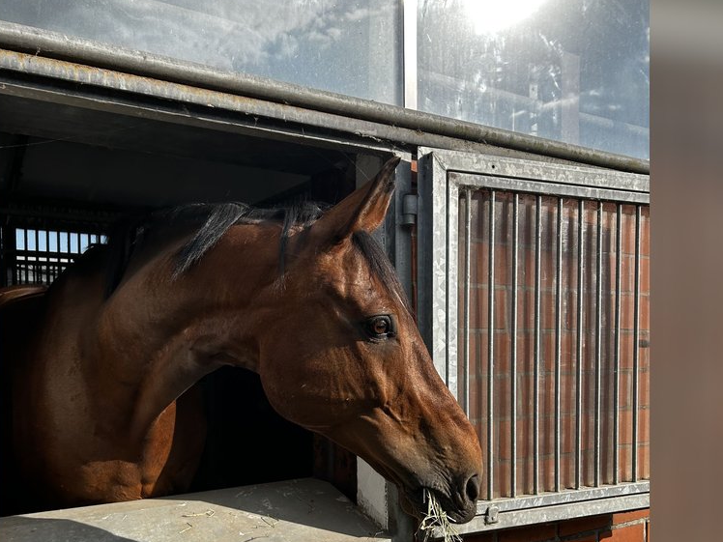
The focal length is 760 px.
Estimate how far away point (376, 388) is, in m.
1.417
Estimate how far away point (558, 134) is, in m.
1.911
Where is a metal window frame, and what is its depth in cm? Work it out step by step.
Location: (448, 315)
Endpoints: (476, 155), (542, 520)
Span in pixels = √((542 - 476)² + (520 - 155)²) = 371 px
True span ≈ 82.2 cm
Distance = focal length · true span / span in pixels = 760 · 82.2 / 371 = 168.4 cm
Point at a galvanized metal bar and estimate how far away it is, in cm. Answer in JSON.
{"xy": [266, 90], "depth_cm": 150.1}
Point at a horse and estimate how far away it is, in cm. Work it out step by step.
Location: (241, 319)
Endpoints: (4, 356), (425, 350)
Span in pixels = √((425 - 4)² + (356 - 350)²) = 421 px
True span ≈ 84.3 cm
Distance = focal length · true span / span in pixels = 760 · 84.3 / 421 = 152.2 cm
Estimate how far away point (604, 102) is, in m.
1.988
